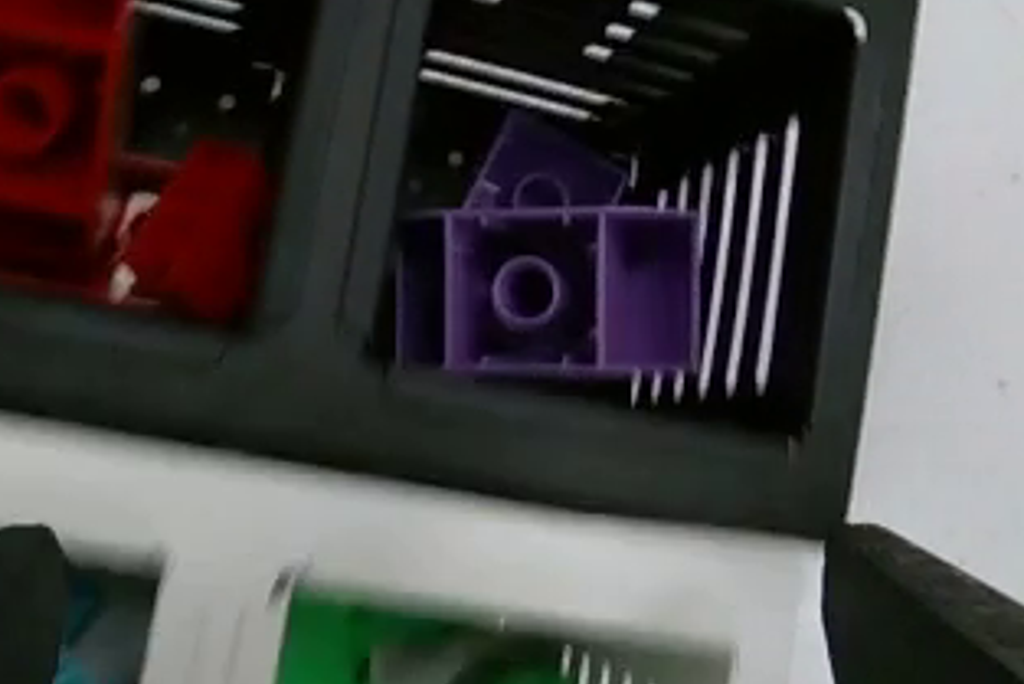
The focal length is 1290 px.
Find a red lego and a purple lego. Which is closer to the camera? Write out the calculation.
Red lego: at (194, 247), depth: about 25.6 cm
Purple lego: at (534, 168), depth: about 29.5 cm
Comparison: 25.6 < 29.5
Answer: red lego
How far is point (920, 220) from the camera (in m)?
0.368
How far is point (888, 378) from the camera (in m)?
0.364
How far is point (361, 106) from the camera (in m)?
0.198
